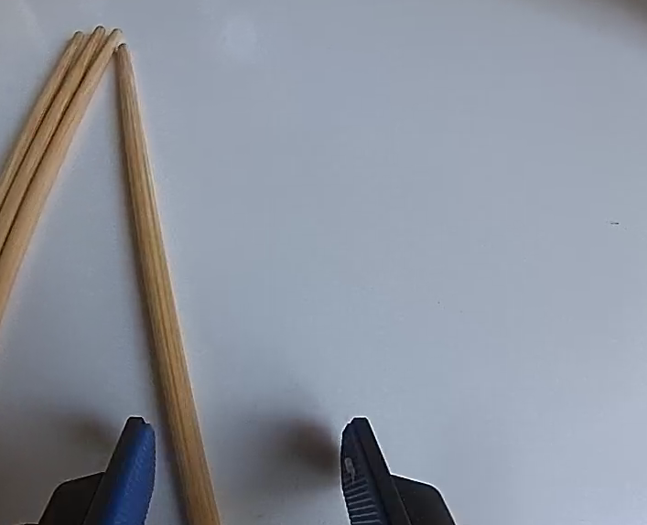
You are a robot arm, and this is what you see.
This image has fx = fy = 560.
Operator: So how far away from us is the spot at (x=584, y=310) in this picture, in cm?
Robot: Somewhere near 15.0 centimeters.
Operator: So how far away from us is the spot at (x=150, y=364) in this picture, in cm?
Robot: Somewhere near 13.8 centimeters.
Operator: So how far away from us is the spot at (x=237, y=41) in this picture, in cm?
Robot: Somewhere near 20.0 centimeters.
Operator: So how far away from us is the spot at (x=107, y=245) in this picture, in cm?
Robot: Somewhere near 15.5 centimeters.
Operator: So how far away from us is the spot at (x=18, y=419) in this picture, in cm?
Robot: Somewhere near 12.8 centimeters.
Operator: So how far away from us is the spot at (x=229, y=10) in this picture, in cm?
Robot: Somewhere near 21.0 centimeters.
